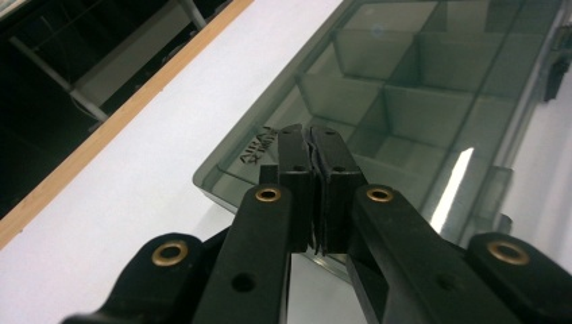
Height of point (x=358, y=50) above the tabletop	2.8 cm
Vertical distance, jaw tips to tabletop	6.9 cm
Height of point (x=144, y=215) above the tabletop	0.0 cm
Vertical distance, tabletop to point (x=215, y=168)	4.6 cm
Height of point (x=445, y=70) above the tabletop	1.9 cm
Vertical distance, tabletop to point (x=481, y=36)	3.9 cm
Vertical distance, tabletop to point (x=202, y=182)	4.6 cm
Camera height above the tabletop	15.5 cm
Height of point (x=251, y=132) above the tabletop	4.1 cm
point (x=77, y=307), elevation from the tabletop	0.0 cm
